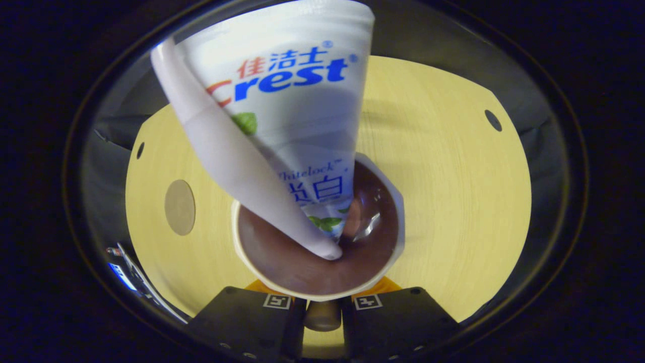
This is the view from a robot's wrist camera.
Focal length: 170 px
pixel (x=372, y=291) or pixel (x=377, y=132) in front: Pixel (x=372, y=291).
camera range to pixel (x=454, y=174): 6.8 inches.
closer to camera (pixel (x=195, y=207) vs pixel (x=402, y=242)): Pixel (x=402, y=242).
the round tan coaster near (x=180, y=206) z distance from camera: 7.6 inches.
